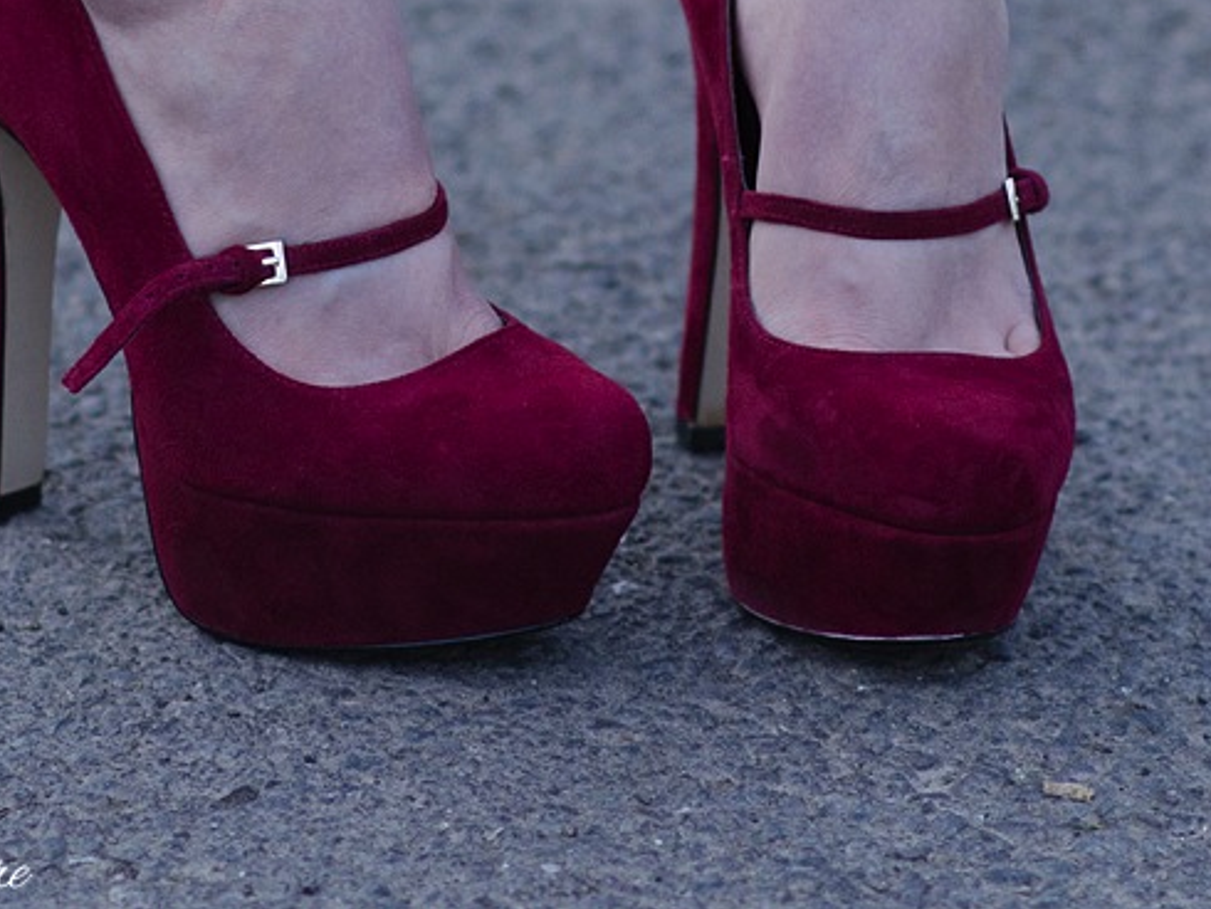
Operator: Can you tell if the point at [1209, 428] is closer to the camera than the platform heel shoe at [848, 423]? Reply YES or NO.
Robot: NO.
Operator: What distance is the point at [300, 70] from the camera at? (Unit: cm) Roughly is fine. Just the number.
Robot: 101
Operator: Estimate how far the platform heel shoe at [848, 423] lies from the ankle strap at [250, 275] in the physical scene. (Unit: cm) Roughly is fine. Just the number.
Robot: 17
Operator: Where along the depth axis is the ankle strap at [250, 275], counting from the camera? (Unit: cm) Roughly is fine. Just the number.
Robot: 101
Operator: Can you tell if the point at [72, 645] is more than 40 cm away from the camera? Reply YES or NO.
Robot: YES.
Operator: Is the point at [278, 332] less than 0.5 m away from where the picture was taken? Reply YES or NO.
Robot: NO.
